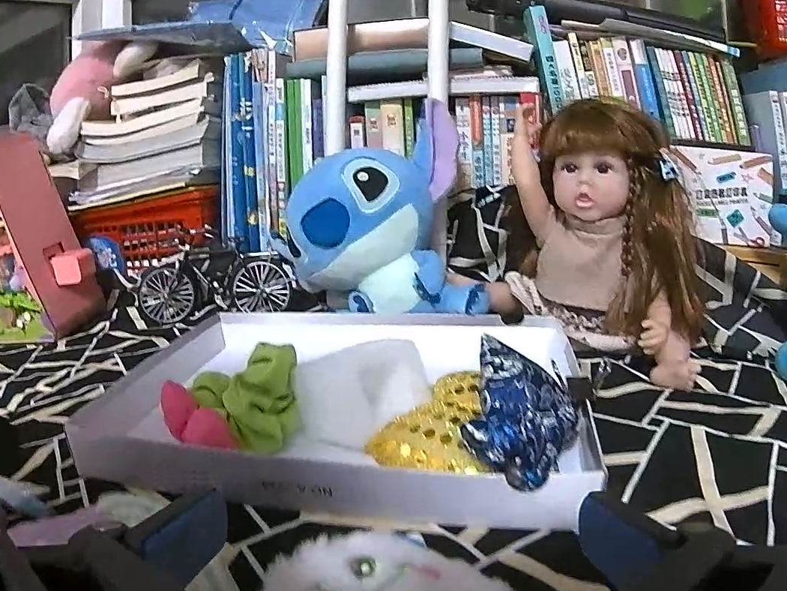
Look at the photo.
> Which way across the photo must the blue patterned pouch be dragged so that it reaches the green scrunchie at pixel (x=261, y=397)? Answer right or left.
left
> To sit in the horizontal centre of the image, should the pink scrunchie at pixel (x=187, y=416) move right or left?
right
> Is the white foam block at pixel (x=366, y=379) wider than a width of 200 millimeters? (yes/no)
no
> Which direction, right or left, would a robot push the blue patterned pouch to get it to the white tray at pixel (x=340, y=491)?
left
> Moving the blue patterned pouch horizontally to reach the white foam block at pixel (x=366, y=379): right or left?
left
> Picture-wise, does getting the white foam block at pixel (x=366, y=379) to the white tray at pixel (x=340, y=491) require moving it down or up?
down
